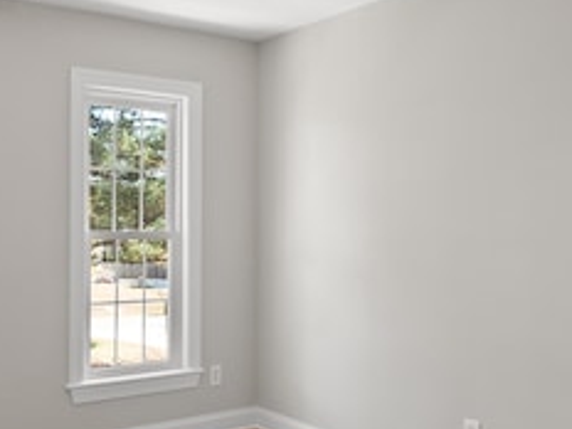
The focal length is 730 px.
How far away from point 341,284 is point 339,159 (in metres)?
0.74

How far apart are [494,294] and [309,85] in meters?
1.78

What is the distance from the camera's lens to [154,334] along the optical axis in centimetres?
460

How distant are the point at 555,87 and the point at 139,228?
2460mm

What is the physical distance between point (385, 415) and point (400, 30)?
2.08 metres

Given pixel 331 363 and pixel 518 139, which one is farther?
pixel 331 363

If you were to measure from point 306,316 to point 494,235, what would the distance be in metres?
1.42

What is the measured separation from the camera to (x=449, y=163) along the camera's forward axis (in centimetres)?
382

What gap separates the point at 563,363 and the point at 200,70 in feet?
8.95

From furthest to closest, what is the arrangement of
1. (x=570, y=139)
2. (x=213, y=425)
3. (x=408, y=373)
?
(x=213, y=425) → (x=408, y=373) → (x=570, y=139)

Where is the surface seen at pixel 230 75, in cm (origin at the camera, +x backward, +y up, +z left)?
(-488, 93, 39)

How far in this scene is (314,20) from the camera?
15.0 ft

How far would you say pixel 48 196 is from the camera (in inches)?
158

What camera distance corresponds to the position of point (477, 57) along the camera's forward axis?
3.71 metres

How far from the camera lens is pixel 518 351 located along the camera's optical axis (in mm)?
3501

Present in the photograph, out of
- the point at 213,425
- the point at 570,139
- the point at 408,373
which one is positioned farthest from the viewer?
the point at 213,425

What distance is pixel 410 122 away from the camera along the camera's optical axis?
13.2ft

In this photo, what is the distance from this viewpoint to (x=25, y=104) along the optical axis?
393 centimetres

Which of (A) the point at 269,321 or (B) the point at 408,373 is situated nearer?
(B) the point at 408,373

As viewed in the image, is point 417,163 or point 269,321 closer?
point 417,163

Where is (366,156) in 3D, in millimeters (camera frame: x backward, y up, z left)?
(-4250, 324, -427)

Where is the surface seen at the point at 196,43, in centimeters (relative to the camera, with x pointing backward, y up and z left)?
(-470, 111, 60)

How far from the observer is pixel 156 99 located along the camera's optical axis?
4.58 m
